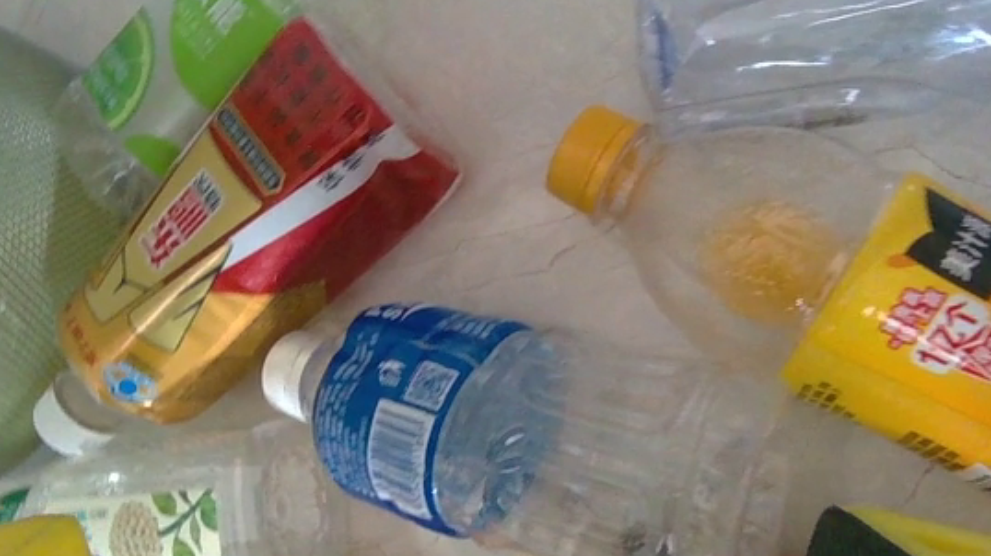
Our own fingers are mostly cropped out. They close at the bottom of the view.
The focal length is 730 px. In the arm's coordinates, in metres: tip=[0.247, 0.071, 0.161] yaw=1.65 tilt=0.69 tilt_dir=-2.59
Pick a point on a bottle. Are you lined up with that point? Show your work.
Bottle: pixel (616, 463)
Spot straight below the gripper: (573, 474)
Error right in the picture ≈ 0.010 m
Error up in the picture ≈ 0.003 m
Picture right, in the arm's axes = (cos(yaw), sin(yaw)) = (cos(1.65), sin(1.65)) = (-0.079, 0.997)
Picture up, in the arm's axes = (-sin(yaw), cos(yaw)) = (-0.997, -0.079)
Move = error right * picture right + error up * picture up = 0.010 * (-0.079, 0.997) + 0.003 * (-0.997, -0.079) = (-0.004, 0.010) m
Target = tip + move = (0.247, 0.071) + (-0.004, 0.010) = (0.243, 0.081) m
Length of the move = sqrt((-0.004)^2 + 0.010^2) = 0.011 m
Lined up (within 0.02 m)? 0.011 < 0.02, so yes
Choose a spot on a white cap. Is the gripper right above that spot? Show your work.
White cap: pixel (288, 358)
Spot straight below the gripper: (573, 474)
Error right in the picture ≈ -0.100 m
Error up in the picture ≈ 0.031 m
Picture right, in the arm's axes = (cos(yaw), sin(yaw)) = (cos(1.65), sin(1.65)) = (-0.079, 0.997)
Picture up, in the arm's axes = (-sin(yaw), cos(yaw)) = (-0.997, -0.079)
Move = error right * picture right + error up * picture up = -0.100 * (-0.079, 0.997) + 0.031 * (-0.997, -0.079) = (-0.023, -0.102) m
Target = tip + move = (0.247, 0.071) + (-0.023, -0.102) = (0.224, -0.031) m
Length of the move = sqrt((-0.023)^2 + (-0.102)^2) = 0.105 m
Lined up (within 0.02 m)? 0.105 >= 0.02, so no
